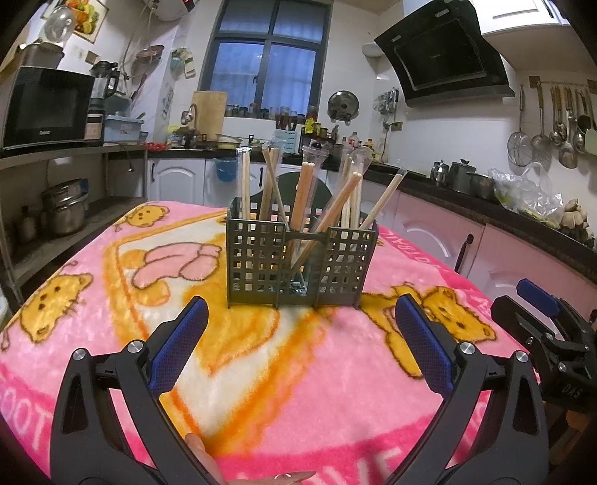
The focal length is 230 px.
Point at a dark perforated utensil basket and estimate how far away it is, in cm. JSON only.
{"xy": [332, 275], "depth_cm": 27.5}
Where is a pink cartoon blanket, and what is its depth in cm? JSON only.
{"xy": [326, 391], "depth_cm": 16.6}
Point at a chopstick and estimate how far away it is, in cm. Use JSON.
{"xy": [376, 209], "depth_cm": 26.7}
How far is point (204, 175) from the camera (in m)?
1.374
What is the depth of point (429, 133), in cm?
123.6
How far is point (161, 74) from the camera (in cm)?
123.7
